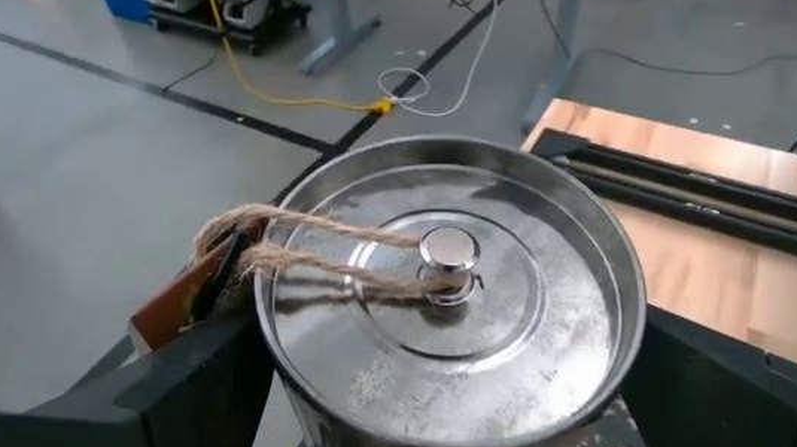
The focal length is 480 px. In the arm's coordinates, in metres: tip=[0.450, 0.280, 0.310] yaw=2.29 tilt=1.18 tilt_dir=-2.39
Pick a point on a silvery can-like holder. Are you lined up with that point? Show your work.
Silvery can-like holder: at (441, 313)
Going straight down, the gripper lands at: (446, 319)
Gap right in the picture ≈ -0.001 m
Gap up in the picture ≈ -0.009 m
Picture right, in the arm's axes = (cos(yaw), sin(yaw)) = (cos(2.29), sin(2.29)) = (-0.659, 0.752)
Picture up, in the arm's axes = (-sin(yaw), cos(yaw)) = (-0.752, -0.659)
Move = gap right × picture right + gap up × picture up = -0.001 × (-0.659, 0.752) + (-0.009) × (-0.752, -0.659) = (0.007, 0.005) m
Target = tip + move = (0.450, 0.280) + (0.007, 0.005) = (0.457, 0.285) m
Length of the move = √(0.007² + 0.005²) = 0.009 m
Lined up (within 0.02 m)? 0.009 < 0.02, so yes
